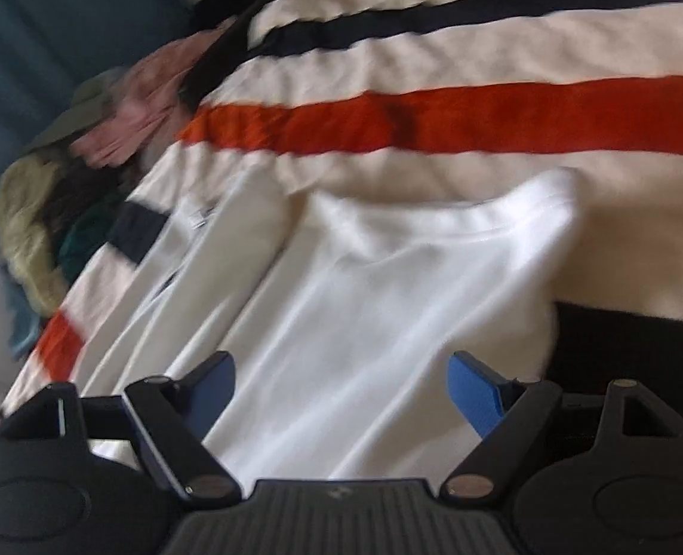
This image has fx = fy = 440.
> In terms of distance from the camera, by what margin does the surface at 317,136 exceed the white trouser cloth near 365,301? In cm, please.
approximately 17.3 cm
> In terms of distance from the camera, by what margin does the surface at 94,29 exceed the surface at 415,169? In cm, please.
approximately 95.8 cm
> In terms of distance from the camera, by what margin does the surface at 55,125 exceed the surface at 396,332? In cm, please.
approximately 93.2 cm
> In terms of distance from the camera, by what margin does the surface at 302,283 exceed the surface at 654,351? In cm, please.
approximately 16.0 cm
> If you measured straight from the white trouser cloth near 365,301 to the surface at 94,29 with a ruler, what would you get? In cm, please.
approximately 168.1 cm
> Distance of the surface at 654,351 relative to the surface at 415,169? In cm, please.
approximately 22.7 cm
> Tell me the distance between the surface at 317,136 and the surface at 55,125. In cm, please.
approximately 122.8 cm
